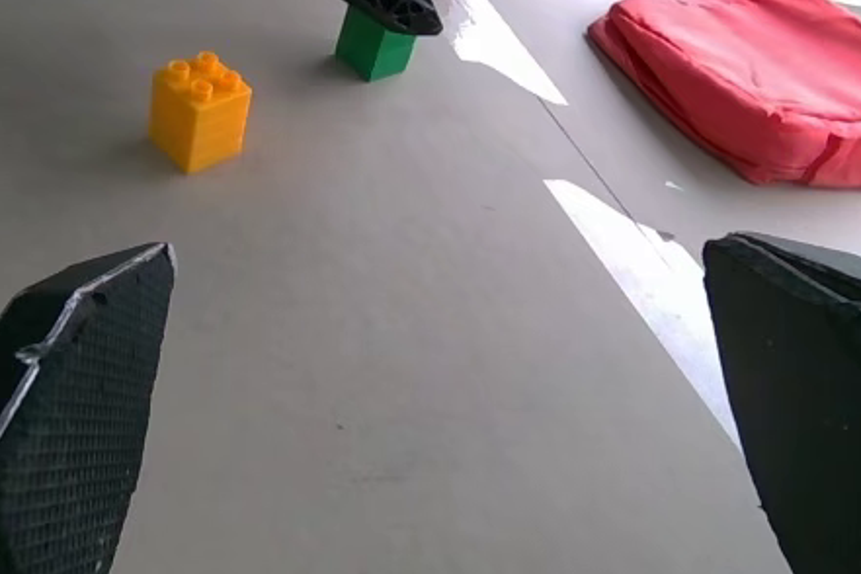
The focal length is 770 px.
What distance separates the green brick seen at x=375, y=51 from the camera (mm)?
422 mm

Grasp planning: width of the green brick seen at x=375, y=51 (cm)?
4.2 cm

